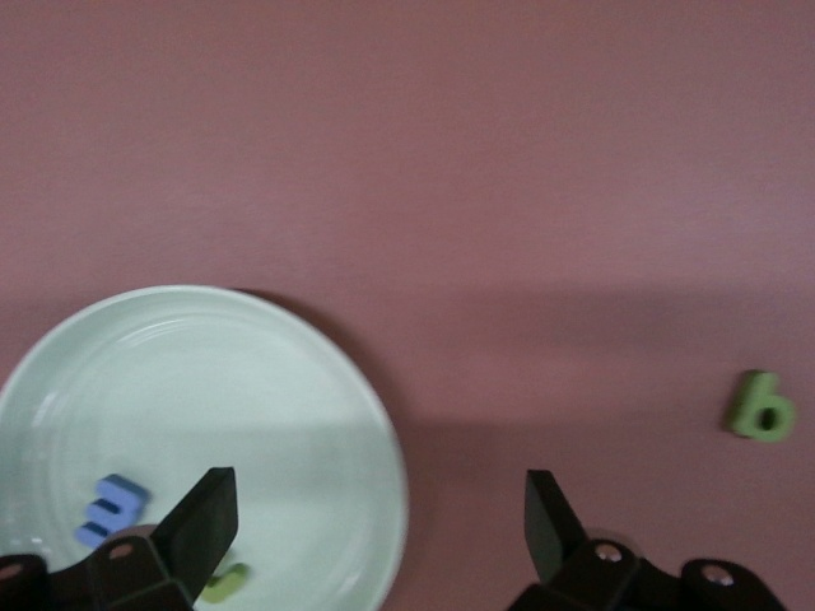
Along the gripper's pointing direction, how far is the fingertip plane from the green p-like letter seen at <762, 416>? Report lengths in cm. 8.1
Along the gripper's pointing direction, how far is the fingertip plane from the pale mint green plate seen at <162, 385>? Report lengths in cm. 8.4
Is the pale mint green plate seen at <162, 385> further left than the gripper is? yes
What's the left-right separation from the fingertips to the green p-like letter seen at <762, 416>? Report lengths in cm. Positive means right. 18.5
